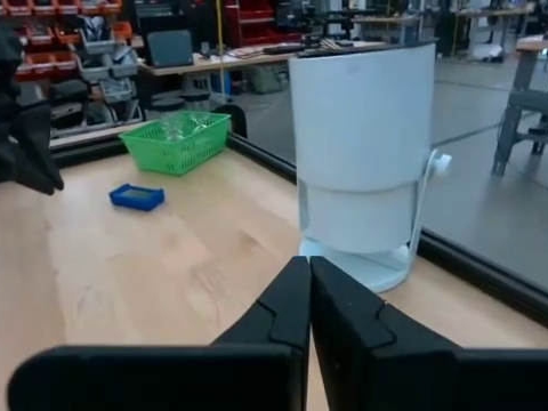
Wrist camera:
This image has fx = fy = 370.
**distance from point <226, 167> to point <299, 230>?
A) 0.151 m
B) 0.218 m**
B

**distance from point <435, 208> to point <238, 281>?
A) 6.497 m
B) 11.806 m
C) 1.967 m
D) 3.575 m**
C

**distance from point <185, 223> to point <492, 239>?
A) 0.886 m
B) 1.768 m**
B

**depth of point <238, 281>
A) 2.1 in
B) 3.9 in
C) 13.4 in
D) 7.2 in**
C

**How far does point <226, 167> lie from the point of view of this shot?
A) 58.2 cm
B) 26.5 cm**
A

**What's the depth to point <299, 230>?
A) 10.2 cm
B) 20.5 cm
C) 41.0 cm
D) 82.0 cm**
C

